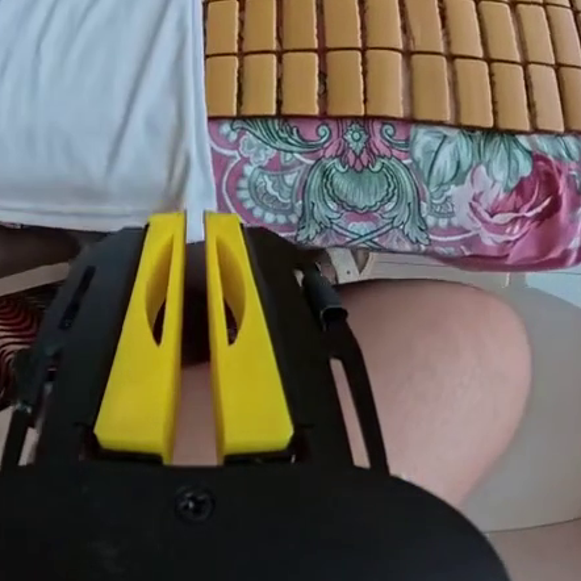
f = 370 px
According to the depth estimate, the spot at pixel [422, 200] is 25.5 cm from the camera.
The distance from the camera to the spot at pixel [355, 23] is 21.7 cm.
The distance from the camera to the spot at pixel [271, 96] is 23.5 cm.
